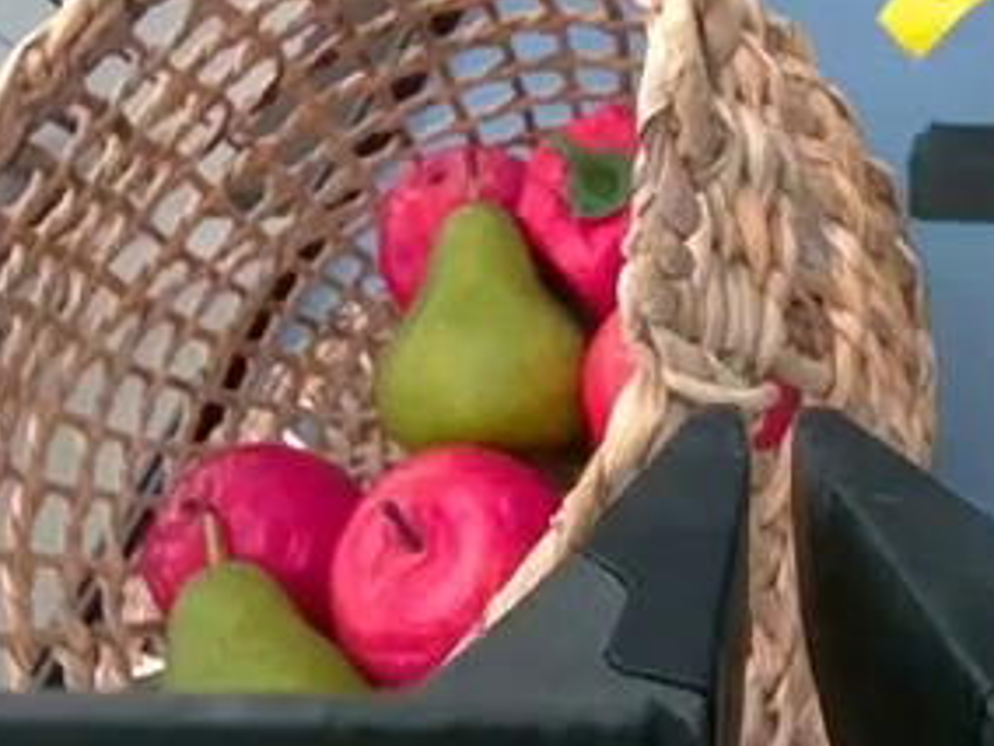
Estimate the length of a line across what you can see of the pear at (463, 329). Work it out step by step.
Real size ≈ 6.6 cm
Edges: (397, 329), (579, 329)
Apparent size = 579 - 397 = 182 px
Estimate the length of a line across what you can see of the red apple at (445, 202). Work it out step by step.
Real size ≈ 6.4 cm
Edges: (383, 262), (500, 152)
Apparent size = √((500 - 383)² + (262 - 152)²) = 161 px
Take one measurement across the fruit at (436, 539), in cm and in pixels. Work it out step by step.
Real size ≈ 7.5 cm
Edges: (351, 655), (501, 453)
Apparent size = √((501 - 351)² + (655 - 453)²) = 252 px
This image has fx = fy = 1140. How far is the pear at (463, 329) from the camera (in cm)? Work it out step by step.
Distance = focal length × real size / apparent size = 1140 × 6.6 / 182 = 41.3 cm
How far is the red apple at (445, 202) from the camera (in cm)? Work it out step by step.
Distance = focal length × real size / apparent size = 1140 × 6.4 / 161 = 45.3 cm
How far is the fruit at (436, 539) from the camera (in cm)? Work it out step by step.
Distance = focal length × real size / apparent size = 1140 × 7.5 / 252 = 33.9 cm
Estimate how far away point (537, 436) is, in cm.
38.8
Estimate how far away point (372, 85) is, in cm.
42.7
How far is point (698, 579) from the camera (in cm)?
7.0
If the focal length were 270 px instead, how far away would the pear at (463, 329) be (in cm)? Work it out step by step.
Distance = focal length × real size / apparent size = 270 × 6.6 / 182 = 9.8 cm
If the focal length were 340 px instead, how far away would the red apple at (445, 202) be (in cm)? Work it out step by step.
Distance = focal length × real size / apparent size = 340 × 6.4 / 161 = 13.5 cm
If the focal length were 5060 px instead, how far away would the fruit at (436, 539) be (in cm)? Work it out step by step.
Distance = focal length × real size / apparent size = 5060 × 7.5 / 252 = 150.6 cm
